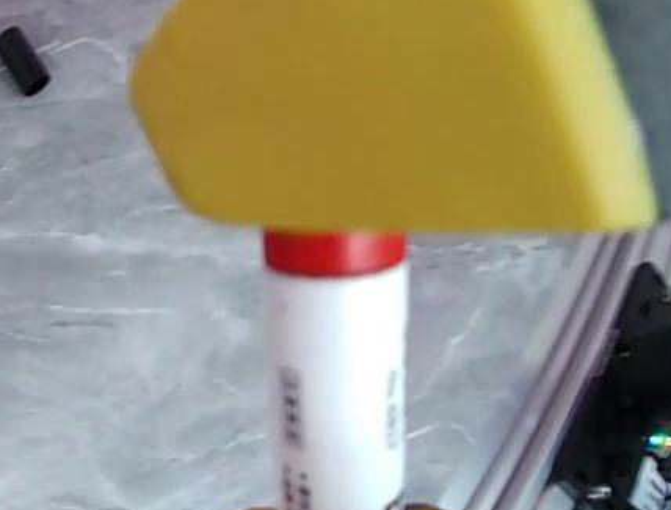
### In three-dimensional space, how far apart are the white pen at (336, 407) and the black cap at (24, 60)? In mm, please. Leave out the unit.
258

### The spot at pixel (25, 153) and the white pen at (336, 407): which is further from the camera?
spot at pixel (25, 153)

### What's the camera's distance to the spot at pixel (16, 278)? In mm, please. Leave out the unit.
245

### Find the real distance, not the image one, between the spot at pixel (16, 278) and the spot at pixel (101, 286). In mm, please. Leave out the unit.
37

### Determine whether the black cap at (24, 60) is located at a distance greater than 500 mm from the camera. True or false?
false

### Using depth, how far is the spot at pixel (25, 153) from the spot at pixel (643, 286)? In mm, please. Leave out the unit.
413

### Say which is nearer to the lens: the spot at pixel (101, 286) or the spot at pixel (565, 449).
spot at pixel (101, 286)

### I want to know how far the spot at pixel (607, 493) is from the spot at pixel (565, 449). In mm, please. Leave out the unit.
43

